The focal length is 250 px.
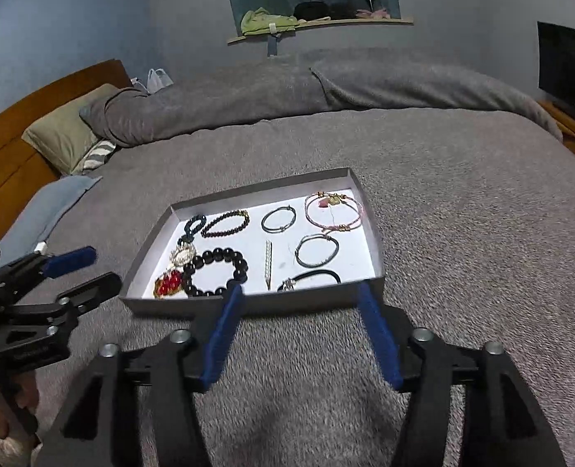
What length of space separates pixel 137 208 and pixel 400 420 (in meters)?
0.560

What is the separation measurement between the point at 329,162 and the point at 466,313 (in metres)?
0.333

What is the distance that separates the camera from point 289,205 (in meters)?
0.358

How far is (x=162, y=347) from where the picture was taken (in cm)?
6.7

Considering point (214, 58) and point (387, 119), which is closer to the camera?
point (387, 119)

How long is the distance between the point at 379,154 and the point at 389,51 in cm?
97.2

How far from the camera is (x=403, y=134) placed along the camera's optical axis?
462 mm

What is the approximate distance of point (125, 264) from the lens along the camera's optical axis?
13.67 inches

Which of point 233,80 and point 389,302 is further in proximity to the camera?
point 233,80

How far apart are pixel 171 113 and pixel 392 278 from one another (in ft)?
3.039

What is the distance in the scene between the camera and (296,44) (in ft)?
5.655

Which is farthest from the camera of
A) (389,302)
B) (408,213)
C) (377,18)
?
(377,18)

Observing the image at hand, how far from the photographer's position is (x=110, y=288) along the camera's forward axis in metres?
0.147

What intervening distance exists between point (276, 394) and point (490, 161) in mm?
471

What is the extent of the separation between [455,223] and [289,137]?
1.381ft

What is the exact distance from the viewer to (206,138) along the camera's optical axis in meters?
0.694

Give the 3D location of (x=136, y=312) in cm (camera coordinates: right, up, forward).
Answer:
(-19.2, -10.2, 27.0)

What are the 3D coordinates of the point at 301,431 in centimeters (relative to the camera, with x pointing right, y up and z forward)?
(0.8, -14.3, 14.2)

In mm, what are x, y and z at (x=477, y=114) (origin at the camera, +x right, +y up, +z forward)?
(511, 320, 484)

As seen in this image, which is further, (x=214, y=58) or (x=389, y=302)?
(x=214, y=58)

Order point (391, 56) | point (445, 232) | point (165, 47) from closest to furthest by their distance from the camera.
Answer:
point (445, 232) → point (391, 56) → point (165, 47)

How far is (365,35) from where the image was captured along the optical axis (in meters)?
1.575

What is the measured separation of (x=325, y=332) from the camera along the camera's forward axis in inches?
8.06
